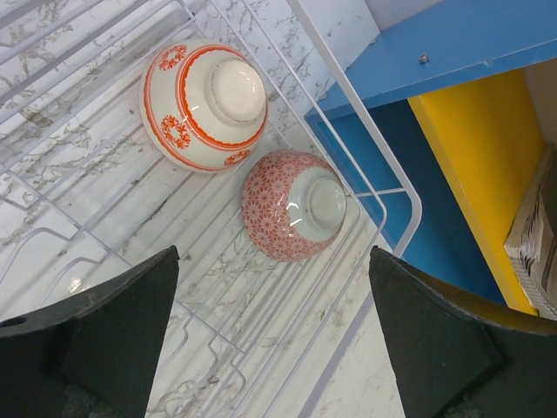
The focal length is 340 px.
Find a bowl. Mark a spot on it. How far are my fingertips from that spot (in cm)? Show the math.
Where the fingertips would meet: at (272, 257), depth ≈ 14.9 cm
Bowl: at (202, 95), depth ≈ 25.0 cm
Forward = object depth - fingertip depth = 25.0 - 14.9 = 10.1 cm
Right of the fingertips ≈ -5.3 cm
Down from the fingertips ≈ -10.5 cm
Straight-line distance = sqrt(forward^2 + right^2 + down^2) = sqrt(10.1^2 + (-5.3)^2 + (-10.5)^2) = 15.5 cm
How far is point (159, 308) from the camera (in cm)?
12.6
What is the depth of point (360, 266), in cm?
45.8
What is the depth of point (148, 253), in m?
0.30
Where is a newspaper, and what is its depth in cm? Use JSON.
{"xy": [531, 246], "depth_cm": 37.2}
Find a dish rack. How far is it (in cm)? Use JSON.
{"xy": [93, 200], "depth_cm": 27.4}
